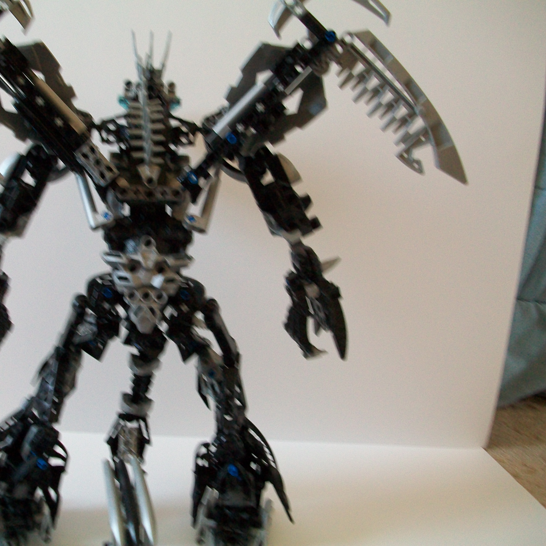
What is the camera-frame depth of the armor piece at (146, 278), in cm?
41.1
